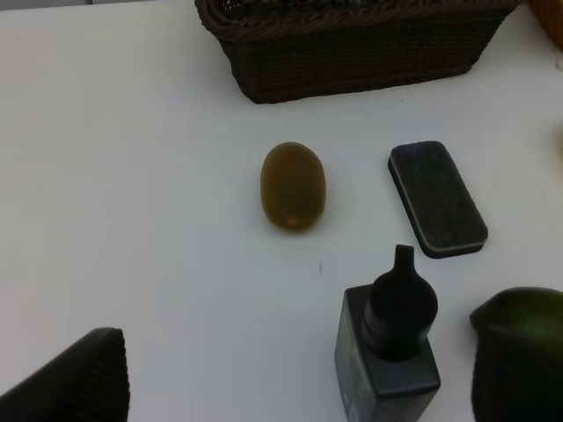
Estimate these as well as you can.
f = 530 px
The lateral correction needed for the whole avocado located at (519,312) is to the right.
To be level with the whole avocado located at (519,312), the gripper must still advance 19.5cm.
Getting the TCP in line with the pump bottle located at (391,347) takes 5.0cm to the right and 9.0cm down.
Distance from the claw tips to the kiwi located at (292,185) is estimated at 30.7cm.
